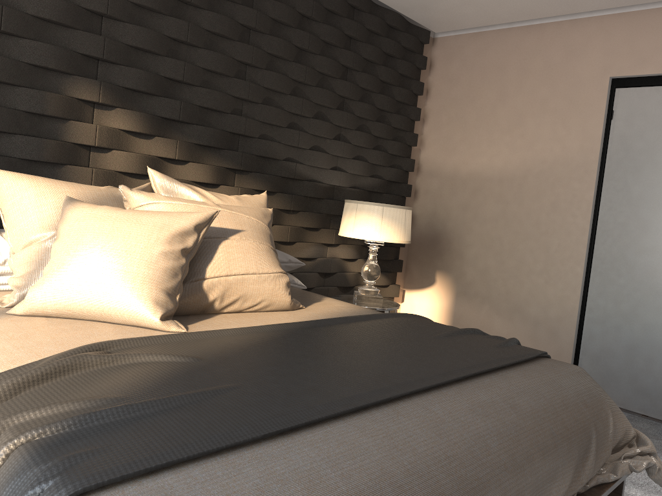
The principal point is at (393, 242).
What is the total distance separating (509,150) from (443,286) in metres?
1.15

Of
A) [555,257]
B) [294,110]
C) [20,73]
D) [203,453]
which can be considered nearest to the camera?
[203,453]

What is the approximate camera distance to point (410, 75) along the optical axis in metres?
4.28

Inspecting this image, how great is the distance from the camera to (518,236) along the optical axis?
4041 mm

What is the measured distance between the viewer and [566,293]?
3795 millimetres

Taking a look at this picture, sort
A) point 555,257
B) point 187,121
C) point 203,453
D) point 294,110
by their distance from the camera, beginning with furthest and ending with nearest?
point 555,257, point 294,110, point 187,121, point 203,453

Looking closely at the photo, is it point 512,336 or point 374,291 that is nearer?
point 374,291

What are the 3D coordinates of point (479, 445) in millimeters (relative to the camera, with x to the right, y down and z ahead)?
(203, 482, 1346)

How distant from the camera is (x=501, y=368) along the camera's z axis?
1852 millimetres

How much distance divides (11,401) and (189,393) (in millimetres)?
339

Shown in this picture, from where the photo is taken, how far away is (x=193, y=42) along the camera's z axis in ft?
9.57

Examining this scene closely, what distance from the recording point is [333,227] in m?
3.91

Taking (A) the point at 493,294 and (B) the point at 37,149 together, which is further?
(A) the point at 493,294

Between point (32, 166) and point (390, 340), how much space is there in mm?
1774

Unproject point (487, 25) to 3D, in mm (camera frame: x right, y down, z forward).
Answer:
(686, -1587, 4159)

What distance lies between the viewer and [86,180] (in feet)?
8.52

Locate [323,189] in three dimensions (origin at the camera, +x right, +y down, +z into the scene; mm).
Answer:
(-461, -348, 3747)

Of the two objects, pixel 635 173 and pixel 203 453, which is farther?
pixel 635 173

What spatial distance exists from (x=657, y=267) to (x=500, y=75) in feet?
5.76

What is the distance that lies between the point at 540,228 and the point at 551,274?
33 cm

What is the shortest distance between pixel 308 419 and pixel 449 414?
39cm

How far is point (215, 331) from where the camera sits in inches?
65.4

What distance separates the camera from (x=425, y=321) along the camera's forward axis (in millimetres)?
2339
